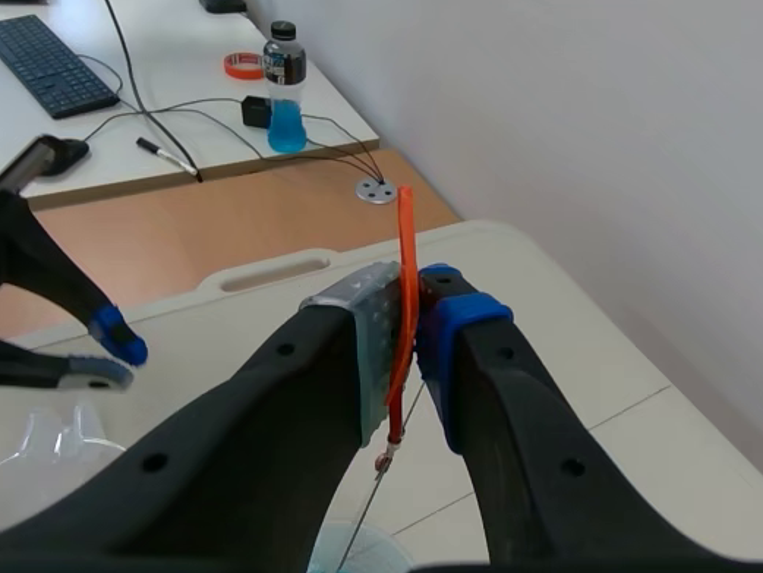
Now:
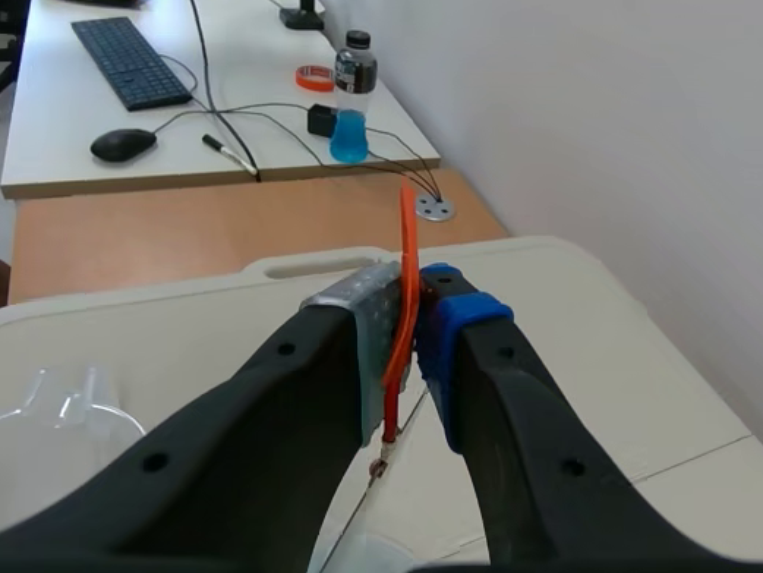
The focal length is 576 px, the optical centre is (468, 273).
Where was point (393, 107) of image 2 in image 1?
[326, 90]
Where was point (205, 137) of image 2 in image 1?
[139, 140]
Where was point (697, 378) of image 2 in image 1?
[624, 340]
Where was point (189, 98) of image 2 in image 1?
[116, 100]
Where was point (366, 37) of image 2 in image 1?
[291, 27]
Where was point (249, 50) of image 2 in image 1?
[172, 41]
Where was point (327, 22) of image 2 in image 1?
[249, 3]
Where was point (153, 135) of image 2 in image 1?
[84, 143]
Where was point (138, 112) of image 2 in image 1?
[65, 119]
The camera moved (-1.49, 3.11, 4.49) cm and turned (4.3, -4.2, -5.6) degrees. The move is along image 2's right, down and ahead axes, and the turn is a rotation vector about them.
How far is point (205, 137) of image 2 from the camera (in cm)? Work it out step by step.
Match in image 1: (139, 140)
Lens distortion: small
Corrected for the turn = (139, 140) rotated by (-4.3, 4.2, 5.6) degrees = (209, 161)
Shift in y = 161 - 137 = 24 px
Pixels from centre = 161 - 273 = -112 px
Depth = (focal length · move down - pixels from centre · move ahead) / shift = (576 · 3.11 - (-112) · 4.49) / 24 = (1791.36 - (-502.88)) / 24 = 2294.24 / 24 = 95.6 cm
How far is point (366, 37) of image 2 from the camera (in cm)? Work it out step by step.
Match in image 1: (291, 27)
Lens distortion: small
Corrected for the turn = (291, 27) rotated by (-4.3, 4.2, 5.6) degrees = (362, 67)
Shift in y = 67 - 37 = 30 px
Pixels from centre = 67 - 273 = -206 px
Depth = (focal length · move down - pixels from centre · move ahead) / shift = (576 · 3.11 - (-206) · 4.49) / 30 = (1791.36 - (-924.94)) / 30 = 2716.3 / 30 = 90.5 cm
